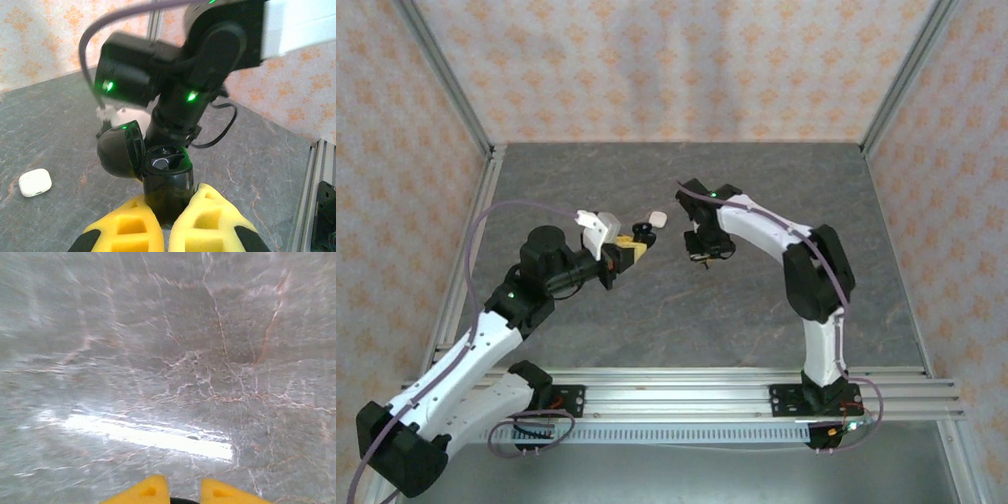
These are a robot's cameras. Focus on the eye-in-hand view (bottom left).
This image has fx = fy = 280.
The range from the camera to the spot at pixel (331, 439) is 0.133 m.
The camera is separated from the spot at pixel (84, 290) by 0.125 m.
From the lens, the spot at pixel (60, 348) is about 0.135 m away.
